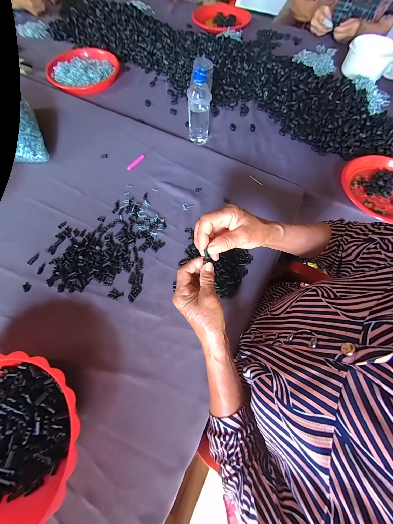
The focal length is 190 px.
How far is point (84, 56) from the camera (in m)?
0.656
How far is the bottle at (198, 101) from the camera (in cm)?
51.3
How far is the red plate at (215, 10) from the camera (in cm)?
86.0
